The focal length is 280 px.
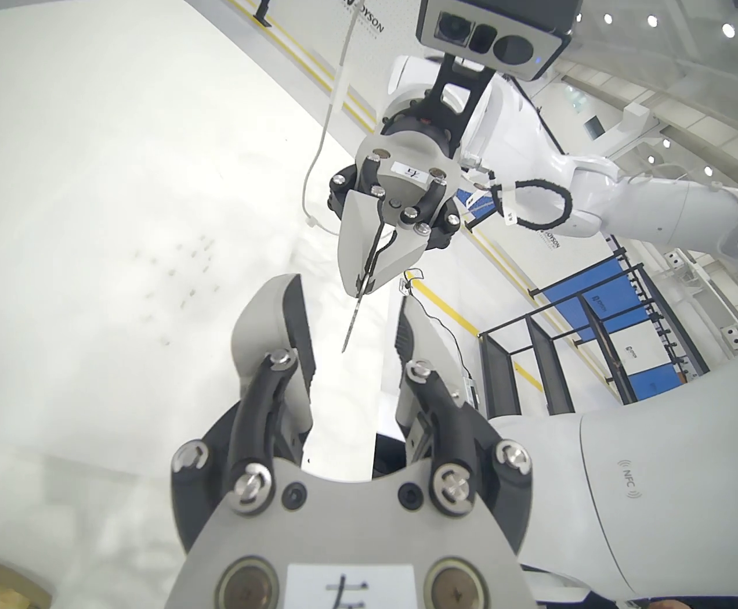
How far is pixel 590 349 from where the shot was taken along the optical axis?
435.3 cm

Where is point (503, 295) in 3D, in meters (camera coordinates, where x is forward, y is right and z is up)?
(3.303, 1.589, 0.109)

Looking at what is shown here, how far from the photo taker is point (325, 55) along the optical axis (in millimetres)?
2473

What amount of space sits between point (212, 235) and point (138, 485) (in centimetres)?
22.7

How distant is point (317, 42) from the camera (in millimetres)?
2395

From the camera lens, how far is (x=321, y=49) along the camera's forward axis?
2.43 metres

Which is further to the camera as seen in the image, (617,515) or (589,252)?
(589,252)

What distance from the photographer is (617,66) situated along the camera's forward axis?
3.70 meters

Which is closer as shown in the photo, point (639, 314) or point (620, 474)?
point (620, 474)

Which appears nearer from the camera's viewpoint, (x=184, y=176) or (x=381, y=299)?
(x=184, y=176)

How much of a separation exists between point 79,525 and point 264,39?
3203 mm

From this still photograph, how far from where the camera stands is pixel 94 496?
0.15 meters

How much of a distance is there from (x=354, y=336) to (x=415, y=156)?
0.24 m

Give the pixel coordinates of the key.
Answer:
(351,324)

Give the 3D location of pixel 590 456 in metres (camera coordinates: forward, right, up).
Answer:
(0.321, 0.264, -0.181)

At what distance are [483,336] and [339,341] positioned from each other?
2164mm

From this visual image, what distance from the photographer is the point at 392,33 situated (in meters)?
2.26

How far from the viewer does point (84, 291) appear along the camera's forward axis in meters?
0.19
